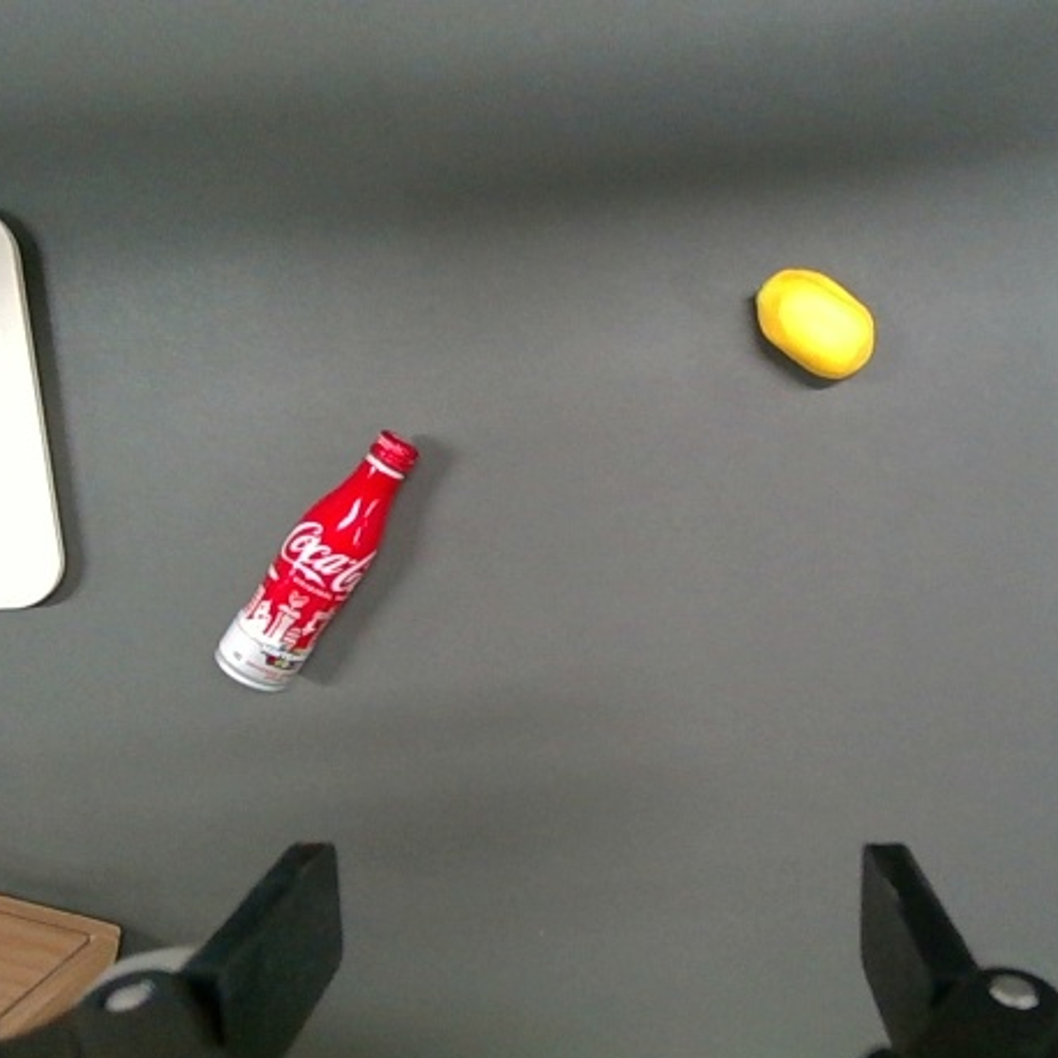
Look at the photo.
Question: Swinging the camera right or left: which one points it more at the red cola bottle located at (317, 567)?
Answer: left

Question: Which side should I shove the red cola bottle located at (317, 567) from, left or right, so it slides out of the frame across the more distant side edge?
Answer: left

